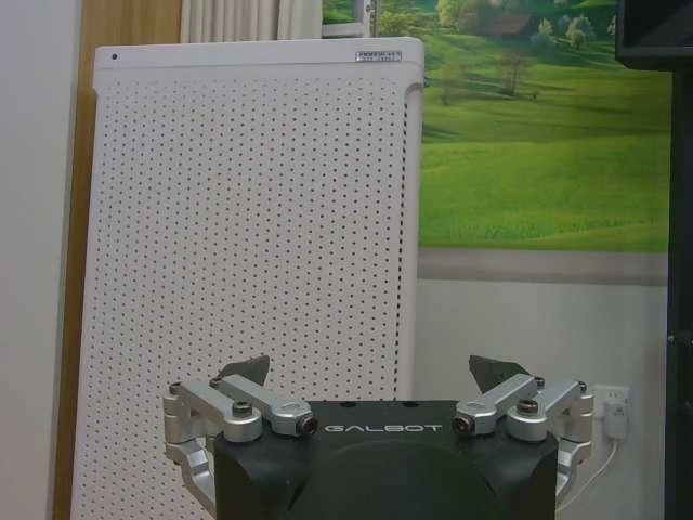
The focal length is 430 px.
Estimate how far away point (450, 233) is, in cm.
115.1
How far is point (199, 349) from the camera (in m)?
0.68
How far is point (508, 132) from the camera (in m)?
1.14
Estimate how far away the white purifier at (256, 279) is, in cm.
71.4
